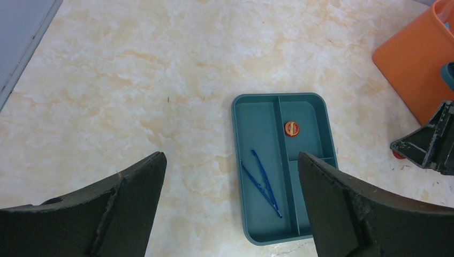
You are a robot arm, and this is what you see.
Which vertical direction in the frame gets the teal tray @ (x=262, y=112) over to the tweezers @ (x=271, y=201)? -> Down
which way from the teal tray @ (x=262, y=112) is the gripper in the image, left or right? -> Left
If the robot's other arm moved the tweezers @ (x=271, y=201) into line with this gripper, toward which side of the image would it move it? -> Left
